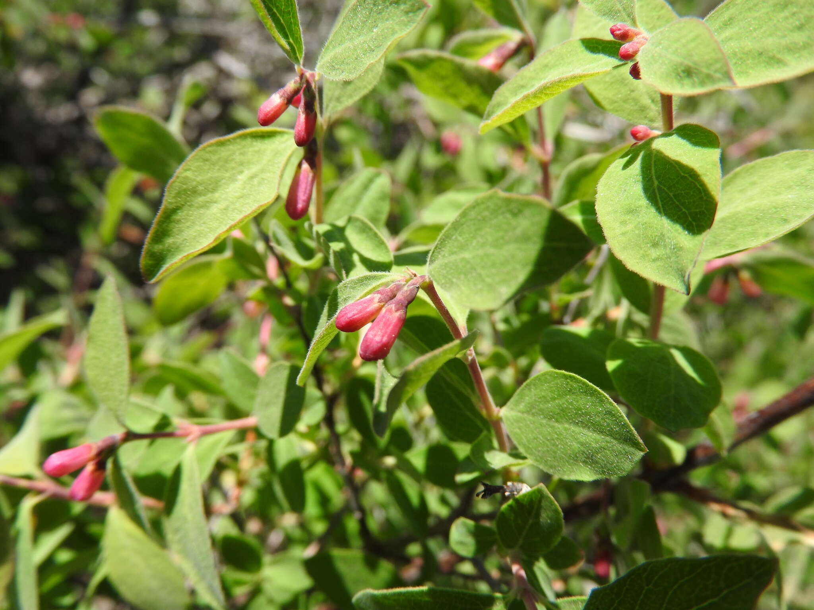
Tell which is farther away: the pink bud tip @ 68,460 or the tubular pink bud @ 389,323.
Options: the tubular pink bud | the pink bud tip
the pink bud tip
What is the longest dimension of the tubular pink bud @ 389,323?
0.011 m.
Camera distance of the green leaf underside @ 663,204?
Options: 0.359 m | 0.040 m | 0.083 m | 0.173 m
0.083 m
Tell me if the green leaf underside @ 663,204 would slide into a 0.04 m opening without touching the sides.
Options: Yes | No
Yes
